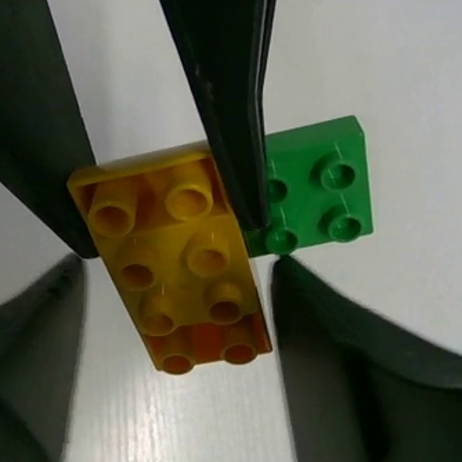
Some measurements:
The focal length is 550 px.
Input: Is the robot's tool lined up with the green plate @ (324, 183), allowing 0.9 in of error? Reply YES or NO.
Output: NO
